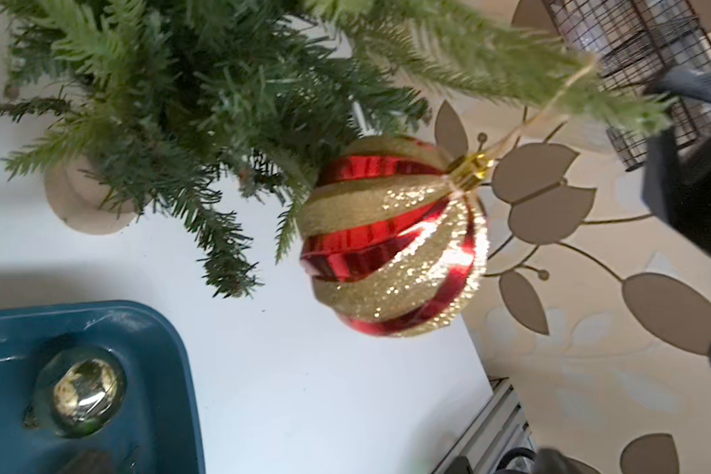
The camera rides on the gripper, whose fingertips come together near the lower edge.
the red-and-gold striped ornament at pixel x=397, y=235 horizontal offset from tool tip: Right by 3 centimeters
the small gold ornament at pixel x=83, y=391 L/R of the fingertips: Left
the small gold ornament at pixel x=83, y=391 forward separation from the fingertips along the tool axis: 16 centimeters
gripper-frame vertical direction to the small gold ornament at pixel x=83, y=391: Down
